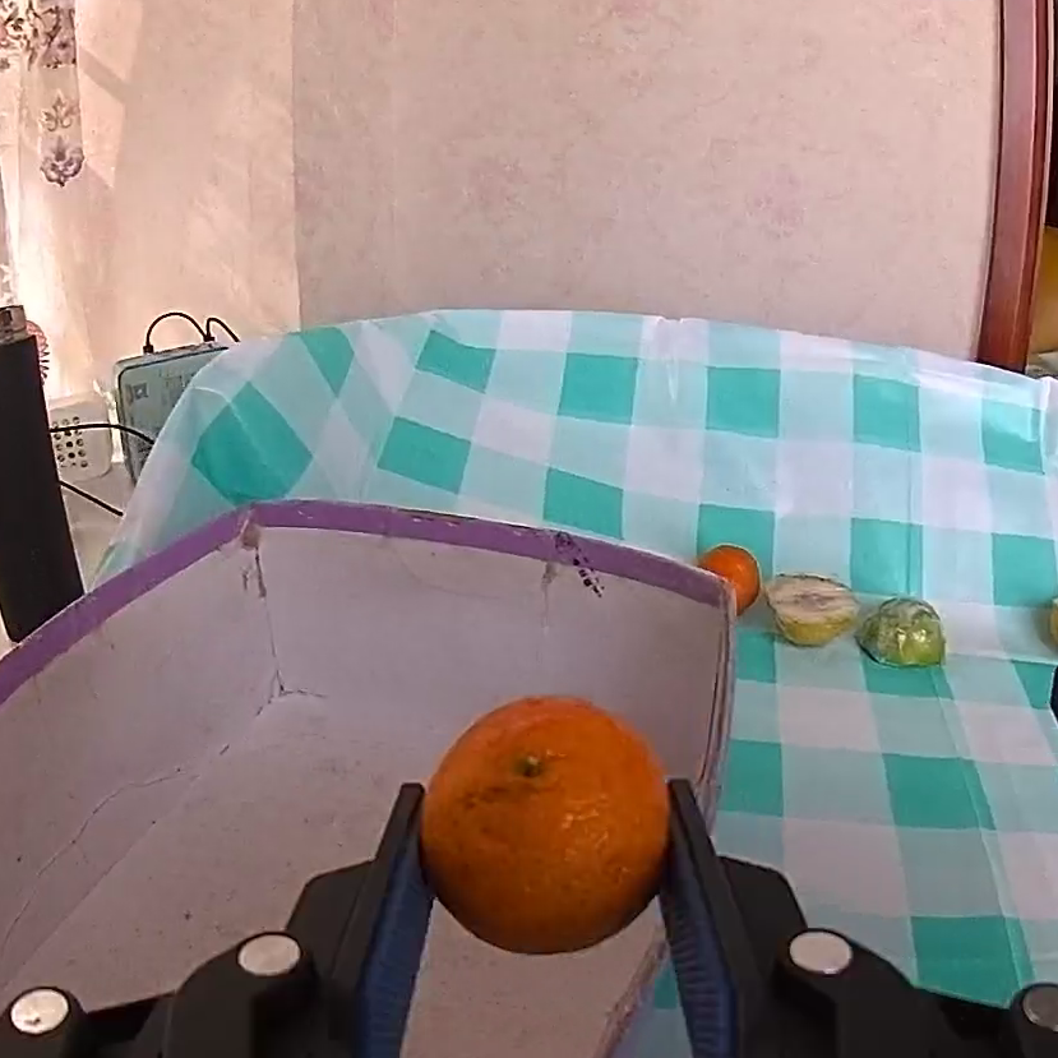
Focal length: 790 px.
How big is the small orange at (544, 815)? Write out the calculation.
Actual size ≈ 3.6 cm
Edge pixels: (544, 696), (544, 952)
Size in the image = 952 - 696 = 256 px
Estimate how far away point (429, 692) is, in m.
0.401
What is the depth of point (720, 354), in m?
0.579
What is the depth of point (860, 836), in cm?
34.6
